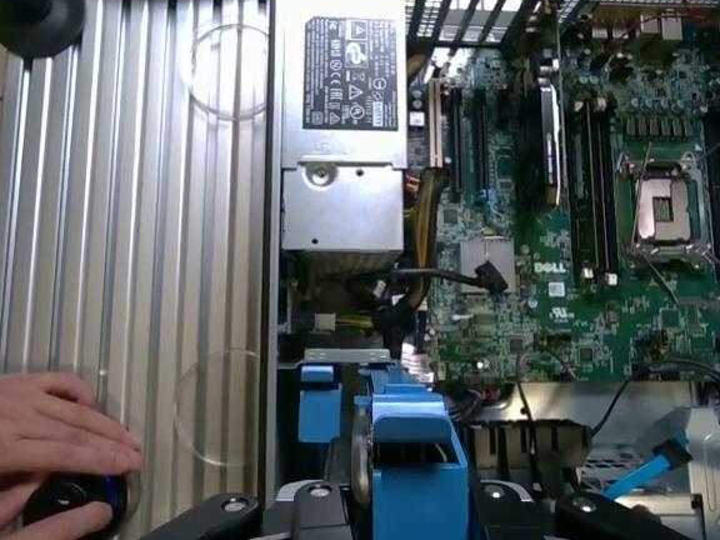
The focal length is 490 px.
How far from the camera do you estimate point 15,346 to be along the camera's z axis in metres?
0.404

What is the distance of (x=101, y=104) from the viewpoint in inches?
17.05

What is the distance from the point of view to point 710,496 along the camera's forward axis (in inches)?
12.27

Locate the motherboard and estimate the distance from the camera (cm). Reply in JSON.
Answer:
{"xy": [546, 274], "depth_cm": 40.9}

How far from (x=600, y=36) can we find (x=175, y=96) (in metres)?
0.377

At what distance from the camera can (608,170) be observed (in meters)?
0.415

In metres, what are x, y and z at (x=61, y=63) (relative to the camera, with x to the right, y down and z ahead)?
(-0.267, -0.186, 0.435)

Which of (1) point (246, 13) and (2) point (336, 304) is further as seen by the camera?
(1) point (246, 13)

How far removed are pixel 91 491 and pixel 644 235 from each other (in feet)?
1.567

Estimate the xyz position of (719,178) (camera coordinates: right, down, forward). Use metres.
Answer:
(0.313, -0.080, 0.424)

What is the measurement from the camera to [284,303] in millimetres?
267

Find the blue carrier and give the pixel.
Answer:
[418,458]

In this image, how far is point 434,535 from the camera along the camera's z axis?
0.097 metres

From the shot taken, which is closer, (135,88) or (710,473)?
(710,473)

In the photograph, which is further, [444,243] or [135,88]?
[135,88]

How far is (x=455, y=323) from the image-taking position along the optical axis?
1.312 ft

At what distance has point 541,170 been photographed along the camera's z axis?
351 millimetres

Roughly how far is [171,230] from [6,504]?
0.749ft

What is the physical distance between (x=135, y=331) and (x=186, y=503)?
0.481 ft
